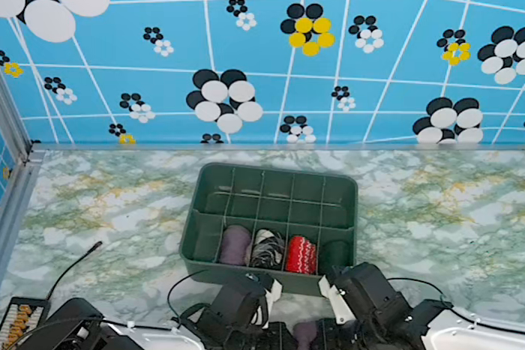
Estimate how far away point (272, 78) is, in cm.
113.1
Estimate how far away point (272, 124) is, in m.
1.221
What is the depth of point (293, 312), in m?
0.977
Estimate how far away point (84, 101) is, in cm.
117.2
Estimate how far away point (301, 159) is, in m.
1.203
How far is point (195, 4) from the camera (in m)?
1.011
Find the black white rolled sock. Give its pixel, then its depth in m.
(268, 249), 0.978 m
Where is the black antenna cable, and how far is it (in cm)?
(97, 245), 106.4 cm
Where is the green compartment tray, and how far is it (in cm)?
(297, 226), 100.8 cm
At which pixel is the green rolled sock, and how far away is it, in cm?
(334, 252), 98.7 cm
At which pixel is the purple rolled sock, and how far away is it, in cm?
(236, 238), 99.8 cm
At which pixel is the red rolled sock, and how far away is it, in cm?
(302, 252), 98.4 cm
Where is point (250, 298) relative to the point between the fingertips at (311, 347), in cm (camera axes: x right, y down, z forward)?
-10.0, -10.7, -14.7
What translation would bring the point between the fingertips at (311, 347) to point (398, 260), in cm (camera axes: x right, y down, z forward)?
17.9, -12.6, 14.0
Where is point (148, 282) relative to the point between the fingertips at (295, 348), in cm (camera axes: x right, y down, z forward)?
-26.3, -9.5, 9.6
